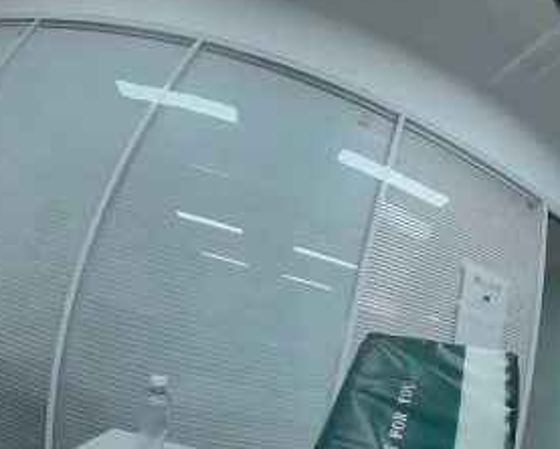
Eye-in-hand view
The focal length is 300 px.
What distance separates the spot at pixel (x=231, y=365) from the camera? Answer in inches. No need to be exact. 44 inches.
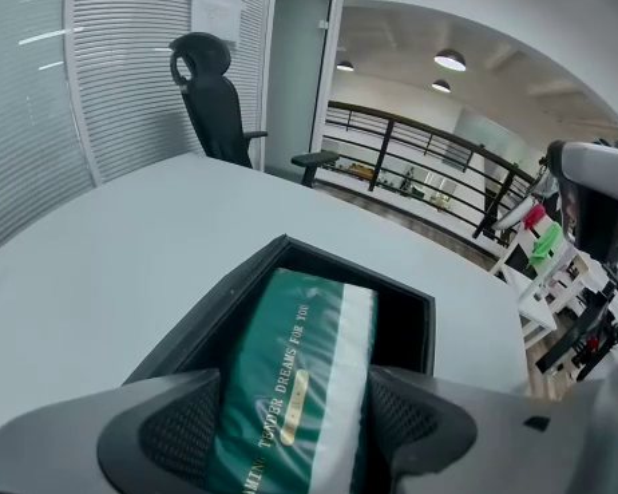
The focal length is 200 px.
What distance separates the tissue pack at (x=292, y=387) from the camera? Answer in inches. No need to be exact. 3 inches.
